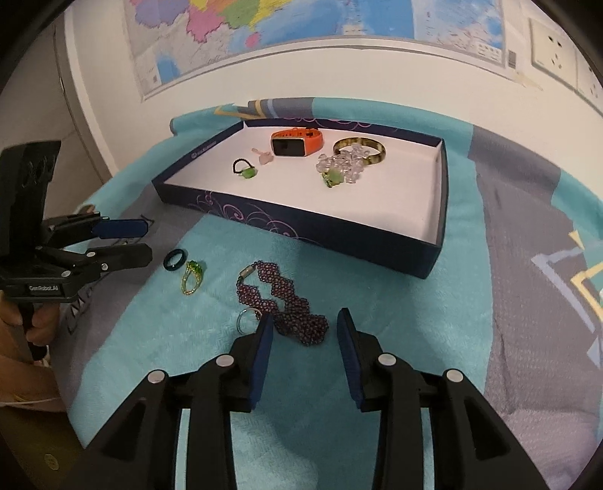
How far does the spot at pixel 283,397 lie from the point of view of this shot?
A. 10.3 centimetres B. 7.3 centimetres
A

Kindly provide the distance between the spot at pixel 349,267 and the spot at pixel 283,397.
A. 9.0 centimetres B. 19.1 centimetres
A

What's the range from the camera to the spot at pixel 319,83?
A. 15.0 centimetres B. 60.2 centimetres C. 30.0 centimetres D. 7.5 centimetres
C

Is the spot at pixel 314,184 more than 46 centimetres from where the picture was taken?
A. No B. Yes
A

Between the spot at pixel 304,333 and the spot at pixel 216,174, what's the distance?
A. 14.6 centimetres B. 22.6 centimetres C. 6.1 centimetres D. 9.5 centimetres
B

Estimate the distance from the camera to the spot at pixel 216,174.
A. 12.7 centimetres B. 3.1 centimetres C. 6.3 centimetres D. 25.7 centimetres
D

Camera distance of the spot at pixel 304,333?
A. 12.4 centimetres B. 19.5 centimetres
A

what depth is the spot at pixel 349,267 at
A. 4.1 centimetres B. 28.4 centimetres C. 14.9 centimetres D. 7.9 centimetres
C

